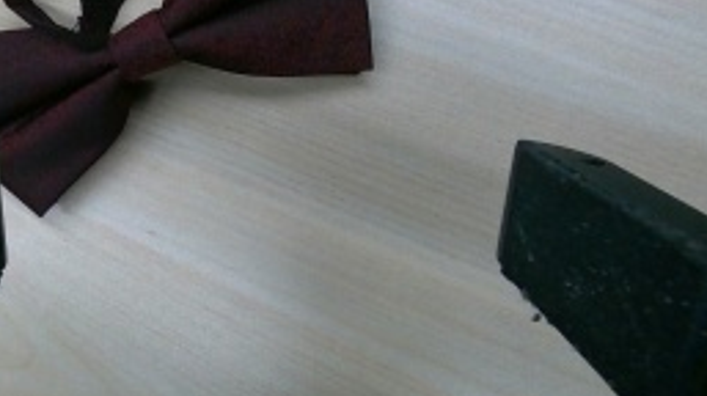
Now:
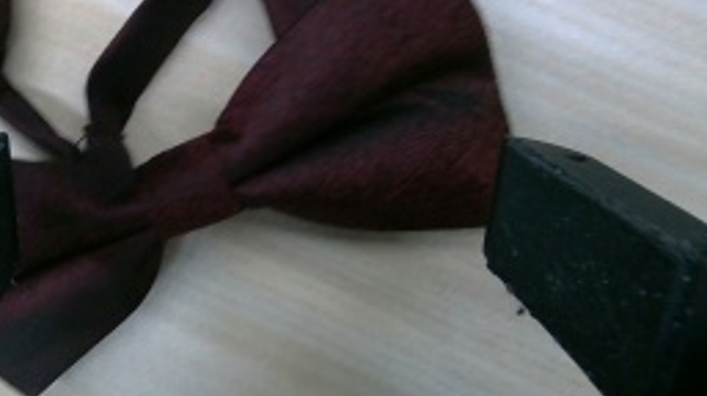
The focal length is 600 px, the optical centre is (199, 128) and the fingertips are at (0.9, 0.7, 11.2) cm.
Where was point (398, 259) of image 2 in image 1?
[301, 108]
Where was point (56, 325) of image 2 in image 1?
[55, 151]
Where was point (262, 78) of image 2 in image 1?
out of view
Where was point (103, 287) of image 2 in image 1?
[88, 116]
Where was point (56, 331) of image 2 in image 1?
[57, 155]
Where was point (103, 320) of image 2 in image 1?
[91, 146]
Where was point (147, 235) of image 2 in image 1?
[114, 72]
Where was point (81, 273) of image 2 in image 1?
[70, 107]
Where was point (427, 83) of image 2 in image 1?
out of view
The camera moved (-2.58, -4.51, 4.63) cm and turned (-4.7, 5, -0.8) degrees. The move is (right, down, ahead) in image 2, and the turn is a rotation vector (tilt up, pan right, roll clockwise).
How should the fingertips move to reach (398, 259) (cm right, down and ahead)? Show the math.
Match in image 1: (301, 108)
Lens distortion: small
Corrected for the turn = (301, 108) rotated by (4.7, -5, 0.8) degrees = (249, 60)
Shift in y = 60 - 259 = -199 px
Pixels from centre = 60 - 128 = -68 px
Depth = (focal length × move down - pixels from centre × move ahead) / shift = (600 × (-4.51) - (-68) × 4.63) / (-199) = (-2706 - (-314.84)) / (-199) = -2391.16 / (-199) = 12.0 cm
Right of the camera = (x - centre x) × depth / focal length = (398 - 199) × 12.0 / 600 = 4.0 cm
Down from the camera = (y - centre y) × depth / focal length = (259 - 128) × 12.0 / 600 = 2.6 cm
Offset = (right, down, depth) - fingertips = (4.0, 2.6, 12.0) - (0.9, 0.7, 11.2) = (3.1, 1.9, 0.8) cm
Between the fingers? no
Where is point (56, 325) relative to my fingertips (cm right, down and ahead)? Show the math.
Match in image 1: (55, 151)
Lens distortion: small
Corrected for the turn = (55, 151) rotated by (4.7, -5, 0.8) degrees = (-2, 99)
Shift in y = 99 - 325 = -226 px
Pixels from centre = 99 - 128 = -29 px
Depth = (focal length × move down - pixels from centre × move ahead) / shift = (600 × (-4.51) - (-29) × 4.63) / (-226) = (-2706 - (-134.27)) / (-226) = -2571.73 / (-226) = 11.4 cm
Right of the camera = (x - centre x) × depth / focal length = (56 - 199) × 11.4 / 600 = -2.7 cm
Down from the camera = (y - centre y) × depth / focal length = (325 - 128) × 11.4 / 600 = 3.7 cm
Offset = (right, down, depth) - fingertips = (-2.7, 3.7, 11.4) - (0.9, 0.7, 11.2) = (-3.6, 3.0, 0.2) cm
Between the fingers? no
